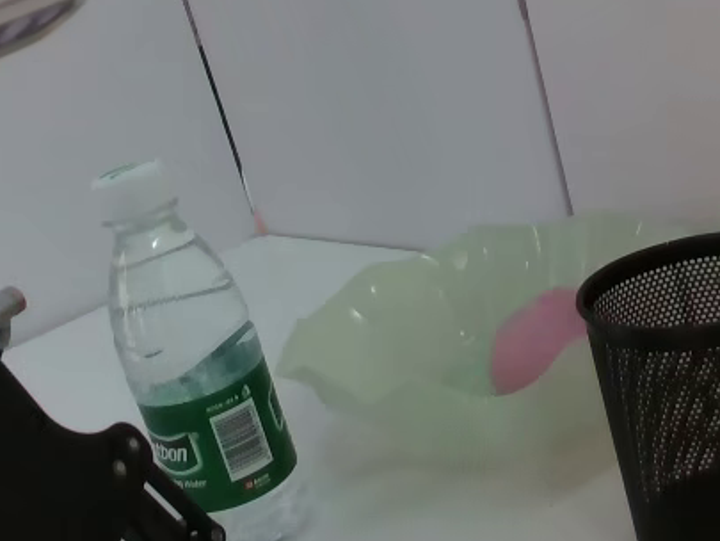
Camera distance of the surface at <246, 219>? In millimeters, please. Digits only. 1005
Compute the norm of the vector from the surface at <258, 59> to the surface at <345, 513>. In millimeters, please. Digits only. 500
Estimate the distance that separates the surface at <367, 274> and the surface at <452, 38>. In millimeters, please. Digits only. 180
Checking: how far is the surface at <452, 38> from my camera right now? In millimeters, please. Digits only. 700
Quick one: the surface at <303, 516> or the surface at <258, 59>, which is farther out from the camera? surface at <258, 59>
Work out how far the surface at <345, 513> is from the camera's viewpoint. In millimeters, please. Digits only. 490
